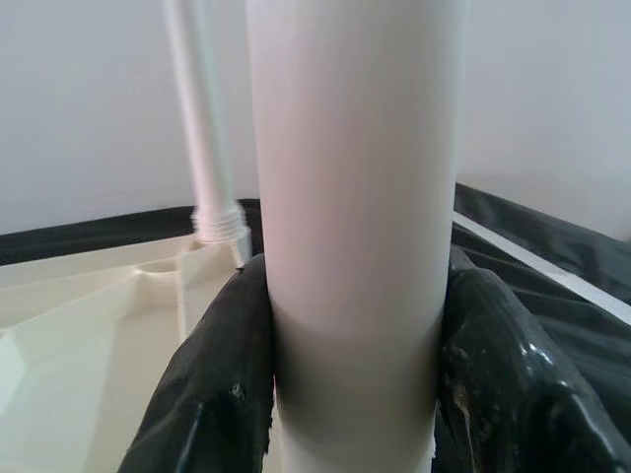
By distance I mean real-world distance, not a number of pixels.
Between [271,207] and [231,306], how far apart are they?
1.8 cm

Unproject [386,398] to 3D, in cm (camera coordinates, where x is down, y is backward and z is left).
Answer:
(3.0, -7.2, -1.3)

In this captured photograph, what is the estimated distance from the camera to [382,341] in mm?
67

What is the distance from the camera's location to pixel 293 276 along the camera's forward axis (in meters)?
0.068

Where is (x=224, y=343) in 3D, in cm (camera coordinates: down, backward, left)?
(1.7, -6.1, 1.4)

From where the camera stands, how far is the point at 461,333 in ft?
0.217

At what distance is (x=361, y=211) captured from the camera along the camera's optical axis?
2.42 inches

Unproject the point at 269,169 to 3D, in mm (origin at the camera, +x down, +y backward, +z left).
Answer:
(-11, -67, 8)

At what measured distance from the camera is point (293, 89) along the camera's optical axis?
61 millimetres

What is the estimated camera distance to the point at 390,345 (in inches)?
2.67

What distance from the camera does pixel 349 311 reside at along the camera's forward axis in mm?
66

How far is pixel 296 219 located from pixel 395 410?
40 mm

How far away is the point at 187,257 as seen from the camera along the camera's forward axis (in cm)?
28.8

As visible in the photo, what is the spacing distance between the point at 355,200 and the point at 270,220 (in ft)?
0.053

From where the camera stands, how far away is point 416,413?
0.245ft

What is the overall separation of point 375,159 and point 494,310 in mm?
31

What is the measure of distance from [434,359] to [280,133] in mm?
49
